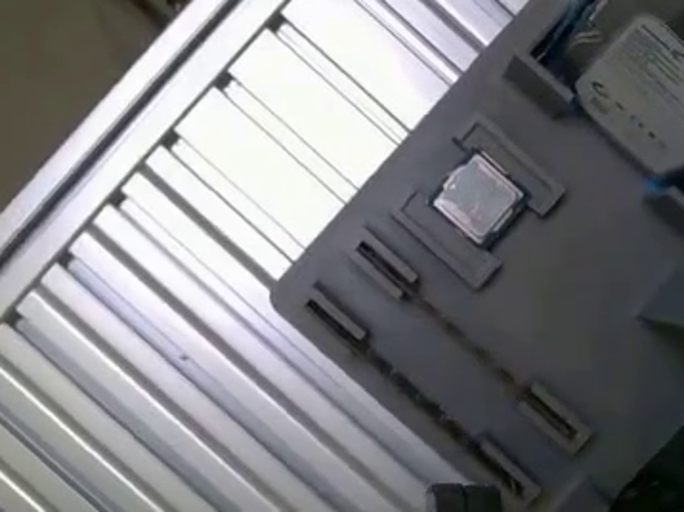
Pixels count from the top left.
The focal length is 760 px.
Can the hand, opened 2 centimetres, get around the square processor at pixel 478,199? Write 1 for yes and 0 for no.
0
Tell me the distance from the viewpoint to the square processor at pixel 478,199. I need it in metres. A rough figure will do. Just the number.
0.36
